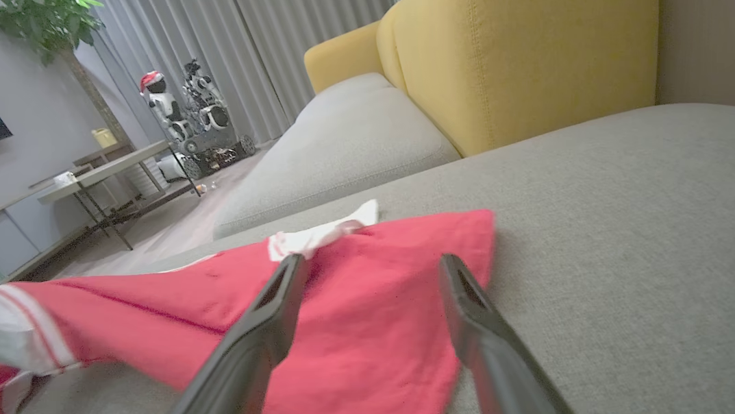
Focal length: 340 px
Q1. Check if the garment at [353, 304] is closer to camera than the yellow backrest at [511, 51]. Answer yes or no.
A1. Yes.

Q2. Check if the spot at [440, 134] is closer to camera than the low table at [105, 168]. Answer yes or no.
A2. Yes.

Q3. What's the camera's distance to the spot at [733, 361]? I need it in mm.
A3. About 146 millimeters.

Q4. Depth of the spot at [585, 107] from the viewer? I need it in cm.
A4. About 56.5 centimeters.

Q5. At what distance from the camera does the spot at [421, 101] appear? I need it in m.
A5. About 1.111 meters.

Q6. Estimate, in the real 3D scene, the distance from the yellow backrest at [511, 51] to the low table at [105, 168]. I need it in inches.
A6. About 85.9 inches.

